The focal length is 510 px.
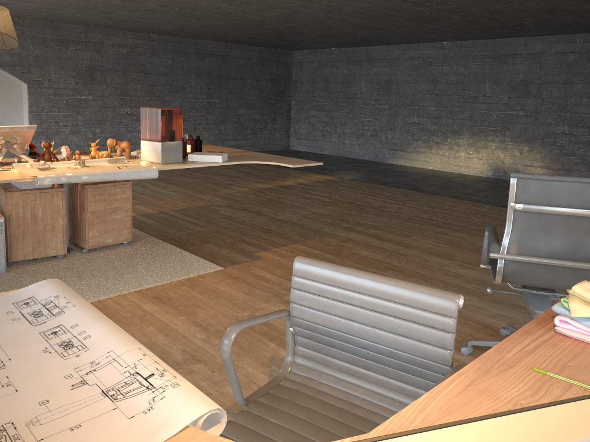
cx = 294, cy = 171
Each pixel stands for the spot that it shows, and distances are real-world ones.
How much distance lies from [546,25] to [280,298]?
21.3ft

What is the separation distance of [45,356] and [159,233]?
3741 millimetres

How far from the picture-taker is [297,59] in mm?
13289

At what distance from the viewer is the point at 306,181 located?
26.6 feet

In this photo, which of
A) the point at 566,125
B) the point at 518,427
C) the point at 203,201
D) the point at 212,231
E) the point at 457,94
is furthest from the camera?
the point at 457,94

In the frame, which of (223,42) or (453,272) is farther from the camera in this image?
(223,42)

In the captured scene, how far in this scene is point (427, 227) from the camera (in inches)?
213

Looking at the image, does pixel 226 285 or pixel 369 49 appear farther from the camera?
pixel 369 49

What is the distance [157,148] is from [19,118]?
6.58 m

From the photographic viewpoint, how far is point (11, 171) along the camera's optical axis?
3.56 m

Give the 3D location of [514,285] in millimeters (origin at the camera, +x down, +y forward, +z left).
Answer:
(838, 3751, -1621)

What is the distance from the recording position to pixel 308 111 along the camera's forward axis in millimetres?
13130

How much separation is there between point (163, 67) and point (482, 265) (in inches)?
372

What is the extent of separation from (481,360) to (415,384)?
0.77 feet

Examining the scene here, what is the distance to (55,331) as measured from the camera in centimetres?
123

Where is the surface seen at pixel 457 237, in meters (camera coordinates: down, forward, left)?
(0.65, 5.01, -1.60)

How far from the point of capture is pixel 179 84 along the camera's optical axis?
1118 cm

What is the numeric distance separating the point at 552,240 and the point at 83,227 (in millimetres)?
3380

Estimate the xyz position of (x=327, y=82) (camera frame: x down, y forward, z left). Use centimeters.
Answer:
(-222, 1258, -81)

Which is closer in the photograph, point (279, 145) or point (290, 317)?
point (290, 317)

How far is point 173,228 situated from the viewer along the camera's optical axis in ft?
16.4

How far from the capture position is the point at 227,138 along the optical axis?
12274mm

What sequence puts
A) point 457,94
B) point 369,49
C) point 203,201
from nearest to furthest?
1. point 203,201
2. point 457,94
3. point 369,49
